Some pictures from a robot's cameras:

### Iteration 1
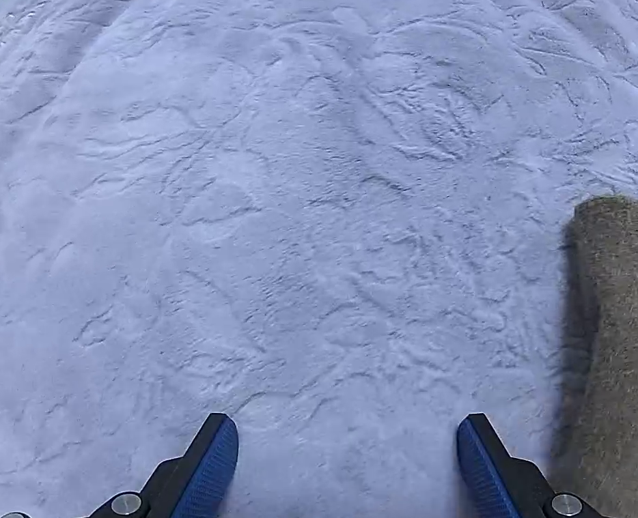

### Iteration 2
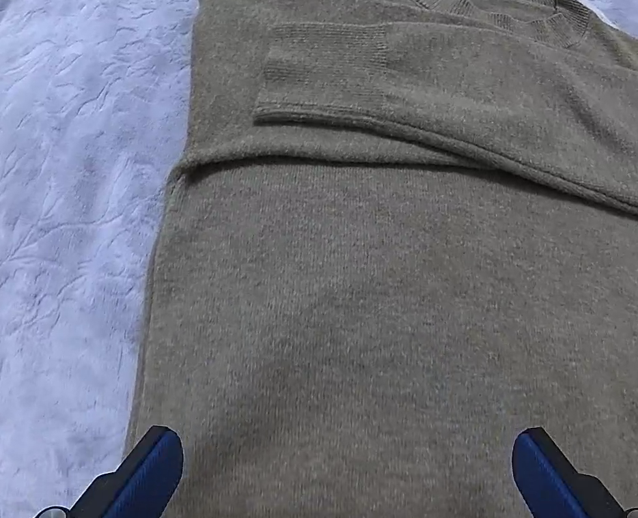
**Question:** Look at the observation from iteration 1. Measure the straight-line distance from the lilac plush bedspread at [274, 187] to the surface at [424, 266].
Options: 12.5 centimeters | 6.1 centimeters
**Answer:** 6.1 centimeters


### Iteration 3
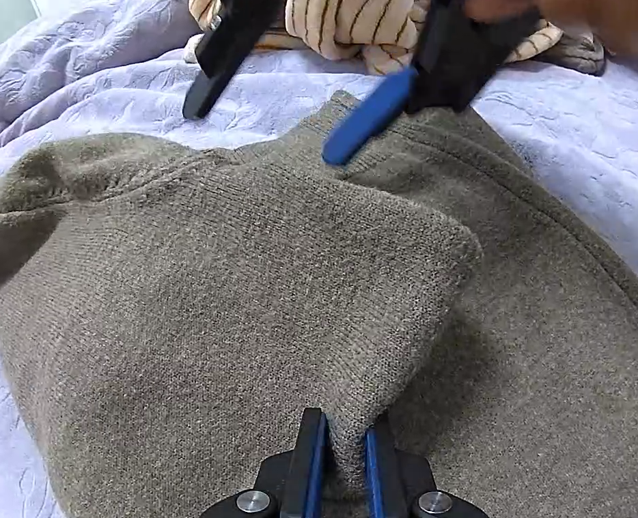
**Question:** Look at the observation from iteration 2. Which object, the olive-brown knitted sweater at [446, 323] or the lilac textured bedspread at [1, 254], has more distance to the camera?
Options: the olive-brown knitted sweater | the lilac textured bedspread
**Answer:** the lilac textured bedspread


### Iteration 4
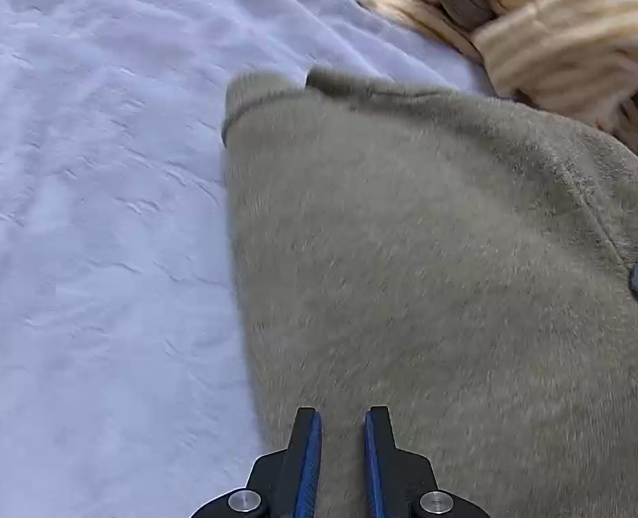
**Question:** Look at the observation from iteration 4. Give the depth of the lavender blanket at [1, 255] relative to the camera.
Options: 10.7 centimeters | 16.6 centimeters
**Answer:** 16.6 centimeters

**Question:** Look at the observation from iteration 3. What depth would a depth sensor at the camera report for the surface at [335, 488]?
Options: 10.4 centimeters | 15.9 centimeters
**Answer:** 10.4 centimeters

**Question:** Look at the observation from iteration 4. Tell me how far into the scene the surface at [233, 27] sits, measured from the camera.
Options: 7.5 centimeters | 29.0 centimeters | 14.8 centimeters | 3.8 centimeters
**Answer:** 29.0 centimeters

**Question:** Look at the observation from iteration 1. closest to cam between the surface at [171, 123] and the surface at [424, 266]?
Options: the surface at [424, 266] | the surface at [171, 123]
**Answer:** the surface at [424, 266]

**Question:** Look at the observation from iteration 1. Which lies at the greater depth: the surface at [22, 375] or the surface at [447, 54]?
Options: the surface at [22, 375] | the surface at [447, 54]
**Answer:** the surface at [447, 54]

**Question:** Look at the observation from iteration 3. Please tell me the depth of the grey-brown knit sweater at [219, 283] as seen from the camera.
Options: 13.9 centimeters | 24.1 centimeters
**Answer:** 13.9 centimeters

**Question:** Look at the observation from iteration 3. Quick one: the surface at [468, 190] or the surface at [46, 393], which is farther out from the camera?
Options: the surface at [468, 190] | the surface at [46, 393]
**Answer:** the surface at [468, 190]

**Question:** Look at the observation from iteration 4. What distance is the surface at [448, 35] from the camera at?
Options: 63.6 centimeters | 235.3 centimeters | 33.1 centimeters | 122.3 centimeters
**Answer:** 33.1 centimeters

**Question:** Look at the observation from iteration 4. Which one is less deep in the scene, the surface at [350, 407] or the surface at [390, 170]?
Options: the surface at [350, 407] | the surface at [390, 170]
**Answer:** the surface at [350, 407]

